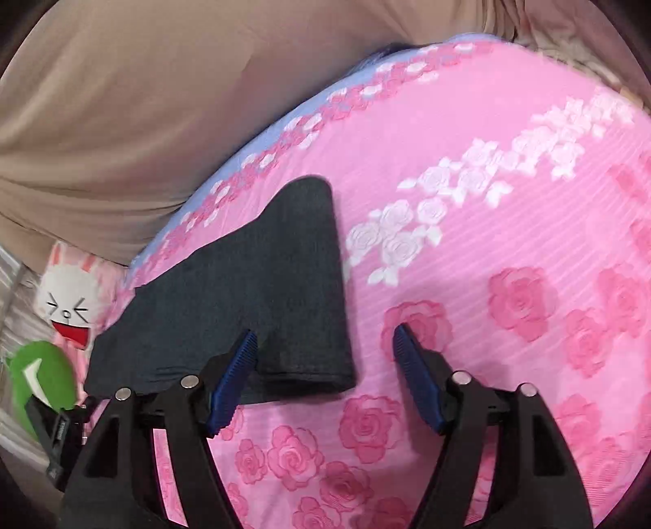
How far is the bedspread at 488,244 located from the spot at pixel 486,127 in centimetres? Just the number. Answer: 12.0
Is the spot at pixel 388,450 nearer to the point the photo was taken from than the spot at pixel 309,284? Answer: Yes.
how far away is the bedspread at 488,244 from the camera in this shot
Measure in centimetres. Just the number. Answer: 10.9
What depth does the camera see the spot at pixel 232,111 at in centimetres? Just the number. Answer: 36.9
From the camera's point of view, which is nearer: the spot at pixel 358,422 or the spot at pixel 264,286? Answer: spot at pixel 358,422
